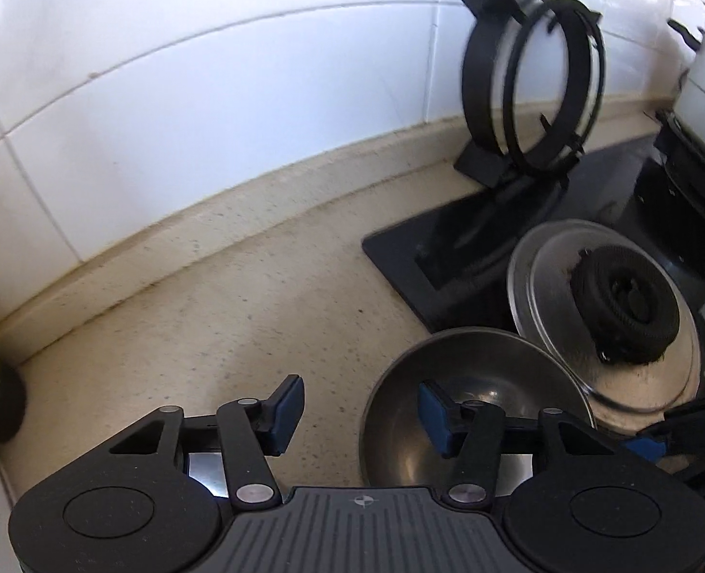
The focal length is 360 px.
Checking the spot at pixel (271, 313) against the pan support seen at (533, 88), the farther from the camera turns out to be the pan support seen at (533, 88).
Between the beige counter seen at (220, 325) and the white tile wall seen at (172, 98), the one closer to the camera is the white tile wall.
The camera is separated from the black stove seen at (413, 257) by 259 mm.
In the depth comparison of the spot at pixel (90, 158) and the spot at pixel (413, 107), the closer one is the spot at pixel (90, 158).
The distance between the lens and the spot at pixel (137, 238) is 230 mm.
